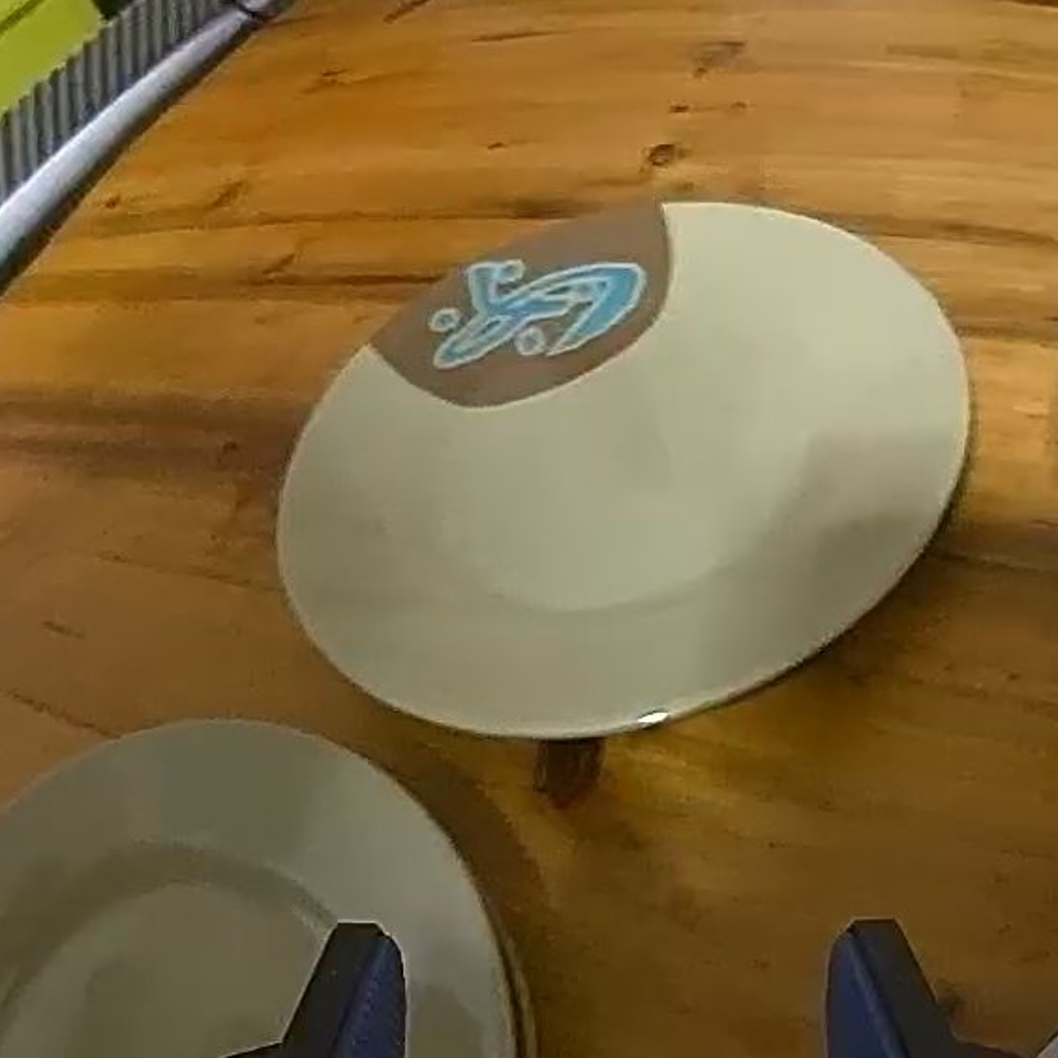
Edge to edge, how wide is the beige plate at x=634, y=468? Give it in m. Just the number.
0.148
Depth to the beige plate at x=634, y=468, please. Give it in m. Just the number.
0.244
